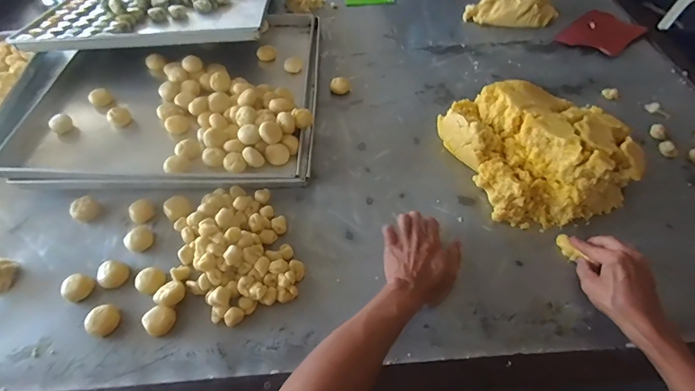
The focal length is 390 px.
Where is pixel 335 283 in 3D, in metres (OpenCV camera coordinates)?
(-0.018, 0.126, 0.562)

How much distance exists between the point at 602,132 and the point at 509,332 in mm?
321

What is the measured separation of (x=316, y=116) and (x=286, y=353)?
1.476 feet

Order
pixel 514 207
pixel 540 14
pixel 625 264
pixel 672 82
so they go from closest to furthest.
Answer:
pixel 625 264 → pixel 514 207 → pixel 672 82 → pixel 540 14

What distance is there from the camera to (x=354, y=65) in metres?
0.863

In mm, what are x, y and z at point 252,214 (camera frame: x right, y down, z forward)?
(-148, 29, 618)

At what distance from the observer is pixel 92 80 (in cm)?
87.2

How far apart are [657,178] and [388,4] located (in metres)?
0.705

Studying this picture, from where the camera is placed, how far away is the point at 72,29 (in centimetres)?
82.4

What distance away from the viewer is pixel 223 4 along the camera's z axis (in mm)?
982

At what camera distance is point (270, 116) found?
700 mm

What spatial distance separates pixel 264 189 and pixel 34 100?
54.4cm

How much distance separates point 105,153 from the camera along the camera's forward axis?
2.278ft

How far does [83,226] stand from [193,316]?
267 mm

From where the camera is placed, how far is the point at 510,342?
50.1cm

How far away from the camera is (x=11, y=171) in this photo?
64.3cm

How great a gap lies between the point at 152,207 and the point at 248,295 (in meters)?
0.250

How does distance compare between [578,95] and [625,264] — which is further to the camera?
[578,95]

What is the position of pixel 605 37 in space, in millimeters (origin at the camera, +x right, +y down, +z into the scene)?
(547, -335, 838)

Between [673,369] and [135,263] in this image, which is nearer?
[673,369]

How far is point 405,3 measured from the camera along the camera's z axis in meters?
1.015

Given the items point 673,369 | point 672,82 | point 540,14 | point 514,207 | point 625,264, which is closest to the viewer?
point 673,369

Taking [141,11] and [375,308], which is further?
[141,11]
